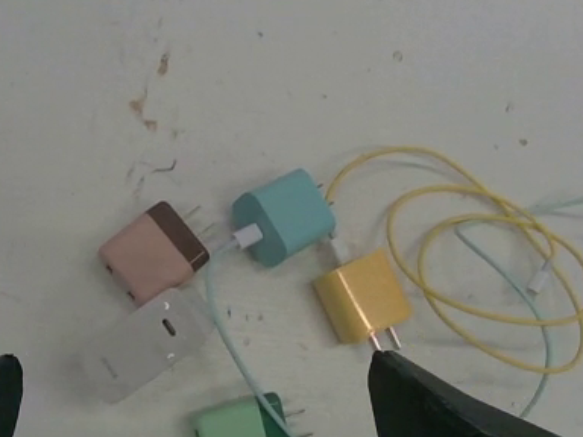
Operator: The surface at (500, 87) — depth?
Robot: 0.444 m
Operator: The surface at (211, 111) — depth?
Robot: 0.359 m
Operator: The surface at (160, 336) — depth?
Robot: 0.248 m
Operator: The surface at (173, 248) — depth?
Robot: 0.298 m
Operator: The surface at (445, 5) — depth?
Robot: 0.449 m
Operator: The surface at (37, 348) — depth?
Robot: 0.285 m
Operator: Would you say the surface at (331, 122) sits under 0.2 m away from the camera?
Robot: no
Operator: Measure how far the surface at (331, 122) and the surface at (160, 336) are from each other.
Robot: 0.195 m
